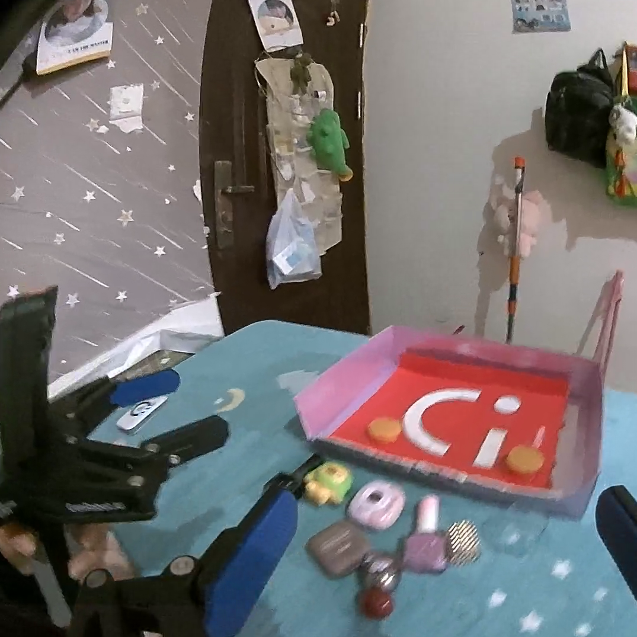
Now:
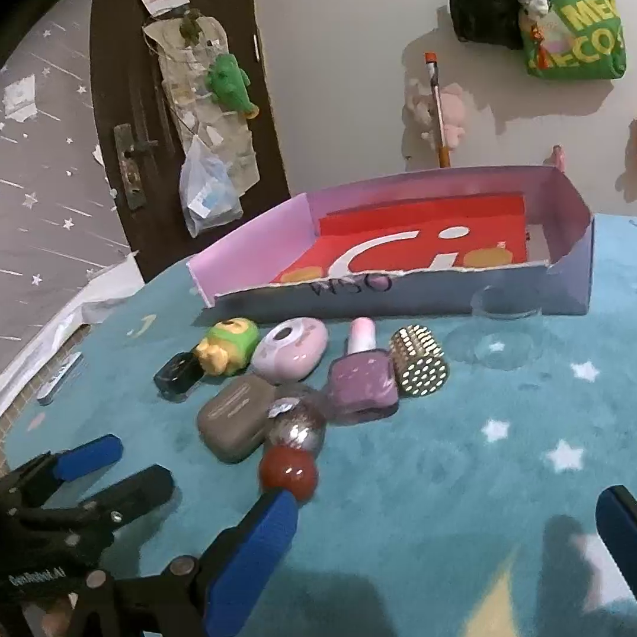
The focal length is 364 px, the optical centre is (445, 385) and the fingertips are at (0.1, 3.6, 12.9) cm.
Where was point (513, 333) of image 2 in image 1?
[527, 527]
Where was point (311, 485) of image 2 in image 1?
[389, 611]
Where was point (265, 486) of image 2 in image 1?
[364, 607]
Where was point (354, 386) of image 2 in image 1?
[421, 557]
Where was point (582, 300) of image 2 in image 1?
[578, 514]
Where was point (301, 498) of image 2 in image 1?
[382, 616]
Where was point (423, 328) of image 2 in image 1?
[470, 524]
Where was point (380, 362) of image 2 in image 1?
[439, 545]
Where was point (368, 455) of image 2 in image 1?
[422, 597]
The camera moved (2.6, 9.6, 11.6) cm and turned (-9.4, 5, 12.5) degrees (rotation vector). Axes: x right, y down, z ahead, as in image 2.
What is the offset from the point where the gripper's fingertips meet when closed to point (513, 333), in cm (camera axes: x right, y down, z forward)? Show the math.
Same point in image 1: (527, 527)
Lens distortion: too large to triangulate
Depth by eye ≈ 21.7 cm
Right of the camera = (x − centre x) × depth / focal length = (513 − 445) × 21.7 / 364 = 4.1 cm
Down from the camera = (y − centre y) × depth / focal length = (333 − 385) × 21.7 / 364 = -3.1 cm
From the fingertips = (right, down, depth) − fingertips = (4.1, -3.1, 21.7) − (0.1, 3.6, 12.9) = (4.0, -6.7, 8.8) cm
If I closed now, would that point be between the fingertips? no
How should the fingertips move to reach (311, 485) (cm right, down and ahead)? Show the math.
Same point in image 1: (389, 611)
Lens distortion: too large to triangulate
Depth by eye ≈ 13.9 cm
Right of the camera ≈ -5.5 cm
Down from the camera ≈ 4.1 cm
From the fingertips = (right, down, depth) − fingertips = (-5.5, 4.1, 13.9) − (0.1, 3.6, 12.9) = (-5.6, 0.5, 1.0) cm
If I closed now, would that point be between the fingertips? no
